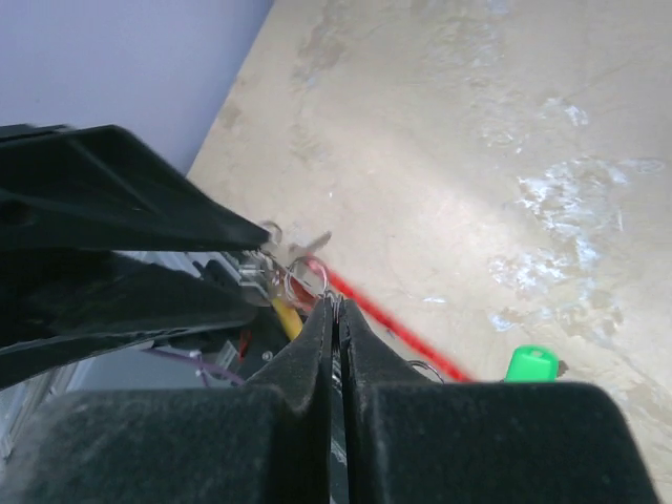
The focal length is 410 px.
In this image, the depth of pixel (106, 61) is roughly 548mm.
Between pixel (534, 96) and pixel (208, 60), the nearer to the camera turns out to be pixel (534, 96).
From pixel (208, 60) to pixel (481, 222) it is 495mm.
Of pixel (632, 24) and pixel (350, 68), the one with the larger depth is pixel (350, 68).
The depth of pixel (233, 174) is 647mm.
